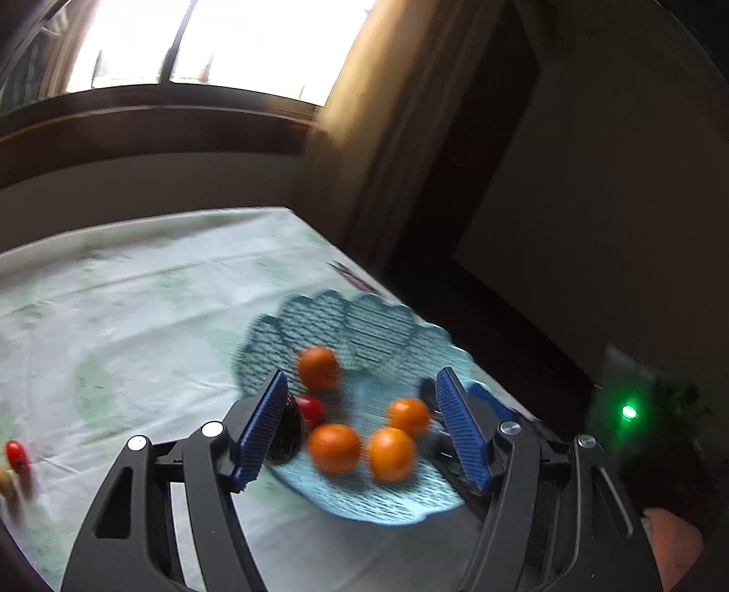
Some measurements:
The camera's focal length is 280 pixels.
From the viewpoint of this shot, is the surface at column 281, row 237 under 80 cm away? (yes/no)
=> Yes.
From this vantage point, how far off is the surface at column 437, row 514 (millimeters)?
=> 175
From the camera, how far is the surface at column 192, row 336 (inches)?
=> 9.1
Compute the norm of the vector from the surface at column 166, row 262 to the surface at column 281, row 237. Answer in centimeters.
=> 19.3
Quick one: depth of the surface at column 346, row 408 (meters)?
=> 0.233
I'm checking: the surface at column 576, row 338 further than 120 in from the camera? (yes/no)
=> No.
